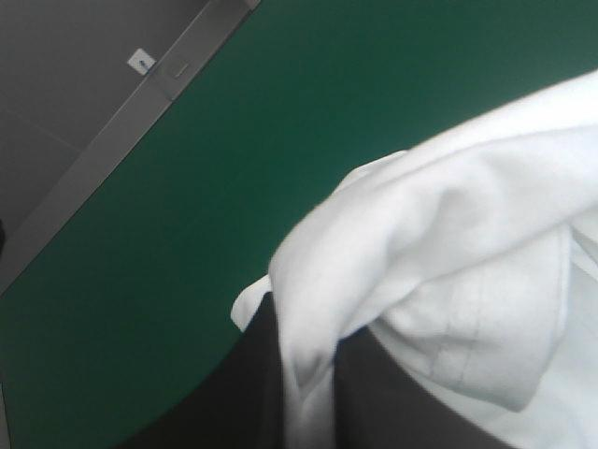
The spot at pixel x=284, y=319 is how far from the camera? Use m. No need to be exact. 0.10
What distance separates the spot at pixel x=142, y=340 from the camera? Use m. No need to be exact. 0.42
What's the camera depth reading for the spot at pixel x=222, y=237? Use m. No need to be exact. 0.43
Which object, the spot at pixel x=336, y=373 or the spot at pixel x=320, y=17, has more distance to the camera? spot at pixel x=320, y=17
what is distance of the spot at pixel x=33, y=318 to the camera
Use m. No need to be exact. 0.53
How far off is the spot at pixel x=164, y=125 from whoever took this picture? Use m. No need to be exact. 0.56
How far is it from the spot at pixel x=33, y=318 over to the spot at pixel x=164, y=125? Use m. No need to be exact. 0.27
